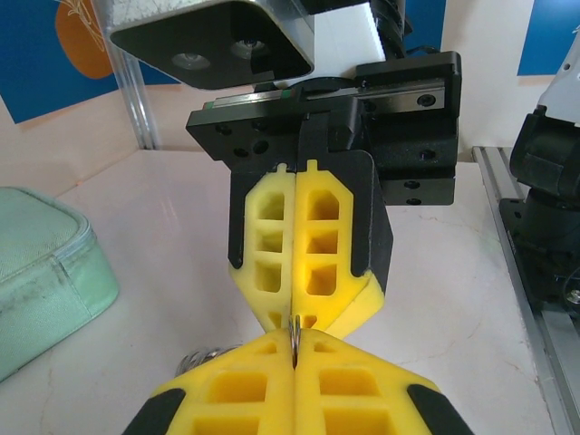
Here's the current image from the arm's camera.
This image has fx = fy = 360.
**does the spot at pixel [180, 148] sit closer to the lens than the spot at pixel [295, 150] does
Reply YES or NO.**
NO.

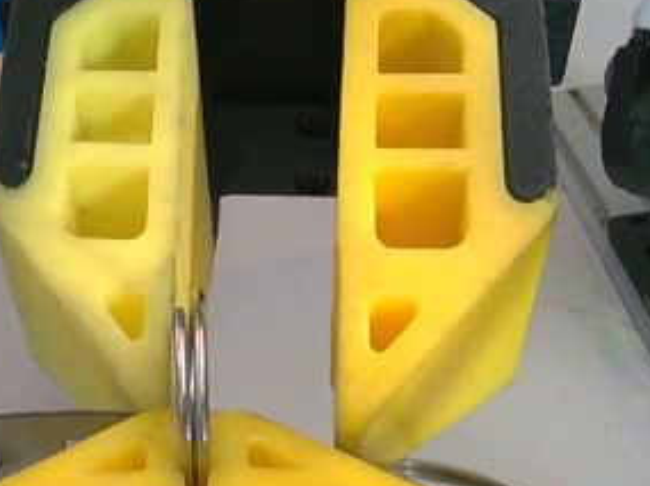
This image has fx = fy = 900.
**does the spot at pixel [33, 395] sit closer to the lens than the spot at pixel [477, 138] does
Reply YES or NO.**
NO.

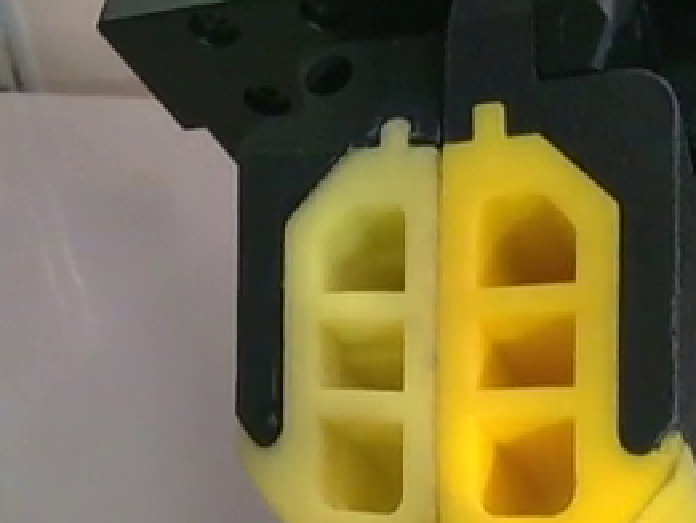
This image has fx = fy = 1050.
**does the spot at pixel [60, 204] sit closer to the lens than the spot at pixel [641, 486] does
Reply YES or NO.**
NO.

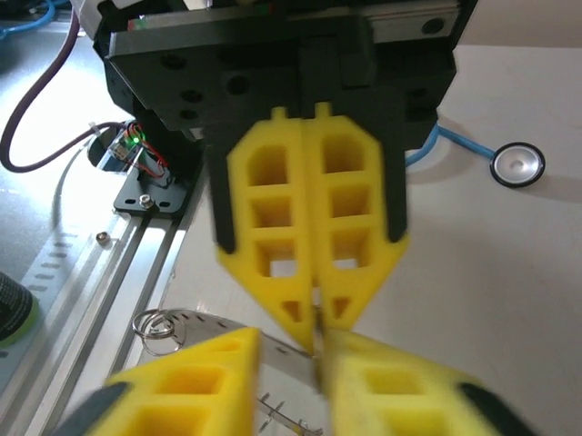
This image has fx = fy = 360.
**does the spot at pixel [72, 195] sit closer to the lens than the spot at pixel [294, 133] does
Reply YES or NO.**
NO.

